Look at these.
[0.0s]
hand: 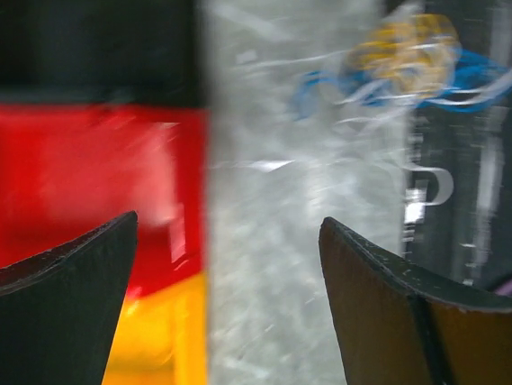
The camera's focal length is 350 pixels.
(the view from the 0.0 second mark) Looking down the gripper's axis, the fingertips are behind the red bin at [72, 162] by 11 cm.
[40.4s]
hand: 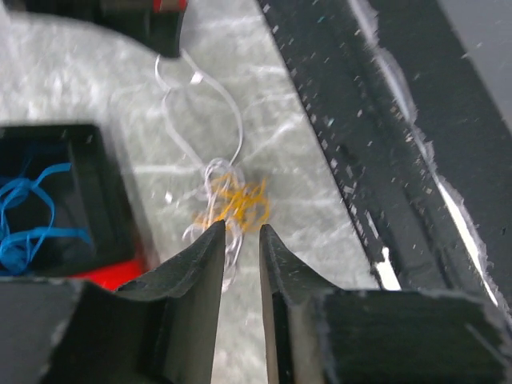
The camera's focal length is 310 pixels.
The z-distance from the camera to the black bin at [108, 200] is 25 cm.
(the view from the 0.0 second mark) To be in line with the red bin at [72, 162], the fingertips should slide 13 cm to the left.
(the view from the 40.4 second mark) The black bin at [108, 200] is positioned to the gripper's left.
